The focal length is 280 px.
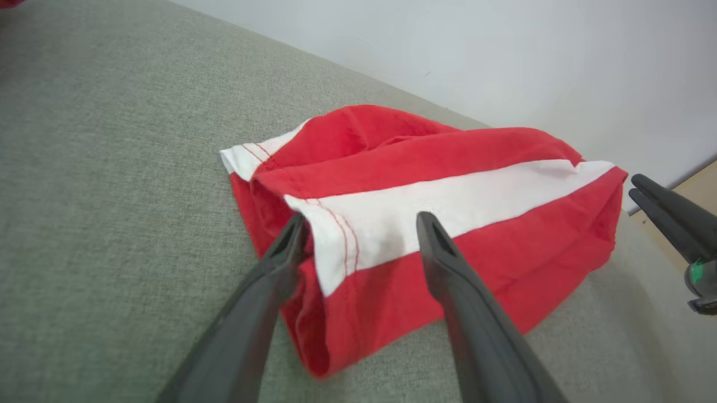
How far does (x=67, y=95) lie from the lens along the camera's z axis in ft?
0.400

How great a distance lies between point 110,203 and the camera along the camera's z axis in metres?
0.104

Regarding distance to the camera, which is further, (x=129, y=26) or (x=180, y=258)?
(x=129, y=26)

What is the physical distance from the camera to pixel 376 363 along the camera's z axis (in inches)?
4.69

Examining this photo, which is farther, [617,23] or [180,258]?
[617,23]

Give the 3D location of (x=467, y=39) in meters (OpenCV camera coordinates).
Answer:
(0.207, -0.290, 0.494)

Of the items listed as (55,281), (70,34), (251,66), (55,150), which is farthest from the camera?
(251,66)

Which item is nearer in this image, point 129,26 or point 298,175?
point 298,175

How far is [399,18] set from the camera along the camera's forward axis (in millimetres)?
445

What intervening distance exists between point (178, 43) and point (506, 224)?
0.828 ft

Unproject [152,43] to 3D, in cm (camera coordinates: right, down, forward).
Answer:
(-13.6, -10.2, 17.5)

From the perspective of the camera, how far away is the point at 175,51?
7.11 inches

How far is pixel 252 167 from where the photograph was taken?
12.9 centimetres

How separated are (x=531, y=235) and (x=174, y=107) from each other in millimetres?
223

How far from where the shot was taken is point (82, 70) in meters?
0.135

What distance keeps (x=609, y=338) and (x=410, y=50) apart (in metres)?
0.485

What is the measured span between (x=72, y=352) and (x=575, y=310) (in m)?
0.308

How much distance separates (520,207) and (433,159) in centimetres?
6.6

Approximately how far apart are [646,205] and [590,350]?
0.424 feet

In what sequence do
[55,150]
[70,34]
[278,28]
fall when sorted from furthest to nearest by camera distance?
1. [278,28]
2. [70,34]
3. [55,150]

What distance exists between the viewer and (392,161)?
154 mm

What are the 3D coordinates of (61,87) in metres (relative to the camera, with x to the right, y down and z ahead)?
(-0.143, -0.053, 0.123)

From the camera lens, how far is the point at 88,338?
0.080 meters
